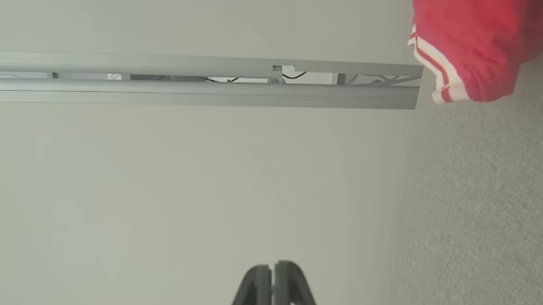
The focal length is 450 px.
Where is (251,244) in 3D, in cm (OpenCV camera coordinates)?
(-4.0, 17.6, 84.7)

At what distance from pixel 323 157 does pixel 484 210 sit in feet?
1.673

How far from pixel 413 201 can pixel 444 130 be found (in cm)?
8.3

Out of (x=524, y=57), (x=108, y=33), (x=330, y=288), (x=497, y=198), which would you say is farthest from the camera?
(x=330, y=288)

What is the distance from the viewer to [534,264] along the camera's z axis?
228mm

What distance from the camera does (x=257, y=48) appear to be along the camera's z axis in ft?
2.416

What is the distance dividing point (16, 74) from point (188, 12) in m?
0.289

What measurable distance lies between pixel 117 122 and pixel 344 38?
1.261ft

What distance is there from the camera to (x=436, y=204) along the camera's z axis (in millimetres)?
364

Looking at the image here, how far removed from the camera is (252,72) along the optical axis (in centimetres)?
73.5

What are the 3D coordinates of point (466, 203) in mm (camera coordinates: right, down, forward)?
(134, 35, 310)

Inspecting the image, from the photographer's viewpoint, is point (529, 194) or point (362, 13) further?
point (362, 13)

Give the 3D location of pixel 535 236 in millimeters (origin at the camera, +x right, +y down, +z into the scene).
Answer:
(137, 43, 230)

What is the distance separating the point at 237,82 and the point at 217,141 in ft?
0.318

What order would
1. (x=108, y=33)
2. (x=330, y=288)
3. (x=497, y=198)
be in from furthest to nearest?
(x=330, y=288)
(x=108, y=33)
(x=497, y=198)

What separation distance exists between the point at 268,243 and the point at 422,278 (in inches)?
19.71

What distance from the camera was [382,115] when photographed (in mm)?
785

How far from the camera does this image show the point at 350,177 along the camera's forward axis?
2.702 feet

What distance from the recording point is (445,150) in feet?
1.173

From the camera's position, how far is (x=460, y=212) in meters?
0.317

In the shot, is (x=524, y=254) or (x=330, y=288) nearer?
(x=524, y=254)

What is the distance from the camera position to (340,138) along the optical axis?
2.623ft

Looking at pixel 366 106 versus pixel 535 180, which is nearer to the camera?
pixel 535 180
